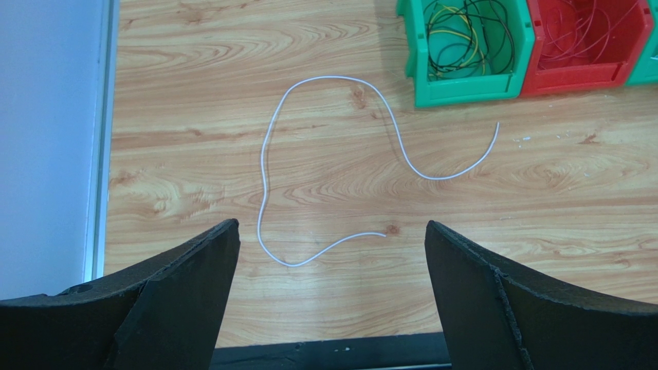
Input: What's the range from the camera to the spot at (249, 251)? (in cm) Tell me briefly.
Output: The spot at (249, 251) sits about 39.1 cm away.
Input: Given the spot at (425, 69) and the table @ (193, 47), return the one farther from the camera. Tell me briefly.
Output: The table @ (193, 47) is farther.
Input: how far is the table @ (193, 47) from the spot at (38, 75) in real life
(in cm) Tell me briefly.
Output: The distance is about 17.9 cm.
